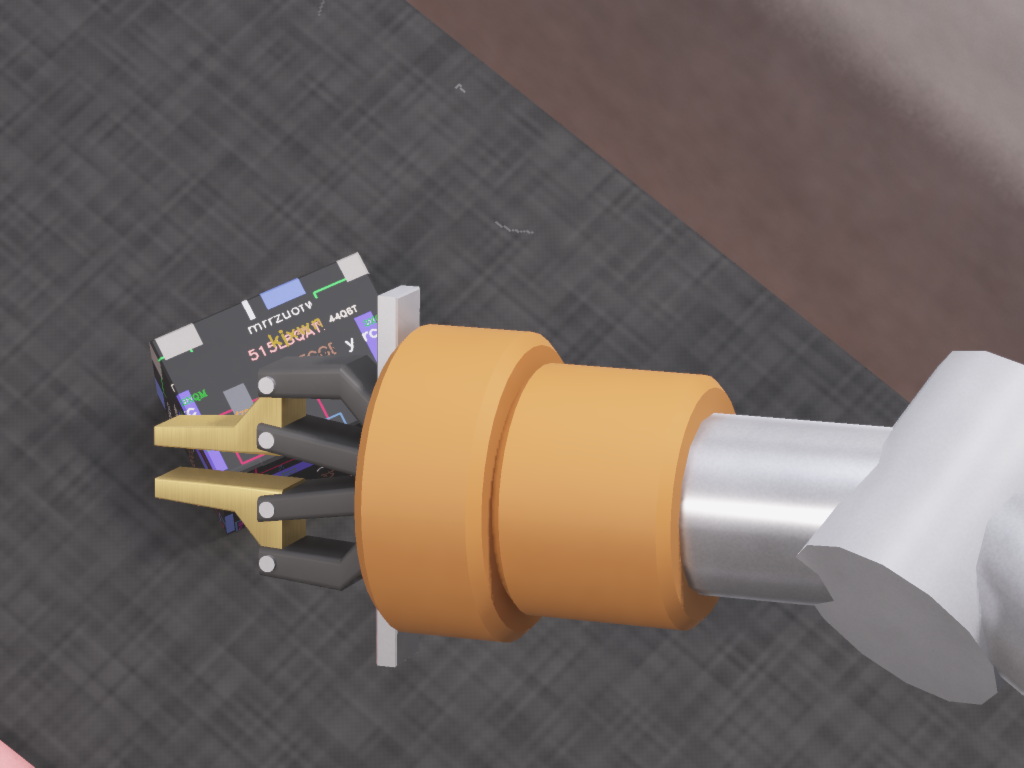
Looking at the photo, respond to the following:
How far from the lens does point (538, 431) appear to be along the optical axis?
1.135 meters

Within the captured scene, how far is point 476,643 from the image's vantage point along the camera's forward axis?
1.344 metres

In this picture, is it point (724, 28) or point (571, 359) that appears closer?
point (571, 359)

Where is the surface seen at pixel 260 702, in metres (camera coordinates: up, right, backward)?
(-0.097, -0.077, -1.335)

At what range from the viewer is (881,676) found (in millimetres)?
1340

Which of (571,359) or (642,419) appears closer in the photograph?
(642,419)

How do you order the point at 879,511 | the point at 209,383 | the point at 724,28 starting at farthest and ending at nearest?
the point at 724,28, the point at 209,383, the point at 879,511

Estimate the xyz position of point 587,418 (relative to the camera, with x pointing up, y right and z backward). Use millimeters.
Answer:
(-9, 20, -1133)

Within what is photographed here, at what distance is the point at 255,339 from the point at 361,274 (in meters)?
0.039

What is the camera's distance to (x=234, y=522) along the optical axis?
4.437 feet

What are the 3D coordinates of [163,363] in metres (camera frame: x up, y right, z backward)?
(0.006, -0.106, -1.339)

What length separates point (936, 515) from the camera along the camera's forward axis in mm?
1095

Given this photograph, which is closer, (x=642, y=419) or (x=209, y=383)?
(x=642, y=419)

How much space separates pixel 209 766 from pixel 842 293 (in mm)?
748

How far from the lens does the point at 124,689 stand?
1337mm

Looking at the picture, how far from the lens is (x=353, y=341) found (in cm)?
134.2

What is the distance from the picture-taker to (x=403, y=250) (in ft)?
4.597

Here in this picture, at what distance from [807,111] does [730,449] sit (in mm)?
790

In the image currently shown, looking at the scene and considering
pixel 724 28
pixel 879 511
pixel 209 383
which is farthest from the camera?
pixel 724 28

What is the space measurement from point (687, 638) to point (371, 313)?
0.139 meters

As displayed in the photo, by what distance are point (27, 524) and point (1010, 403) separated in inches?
14.80

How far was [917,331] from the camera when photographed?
1.986 metres

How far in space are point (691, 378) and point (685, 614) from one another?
6.1 centimetres
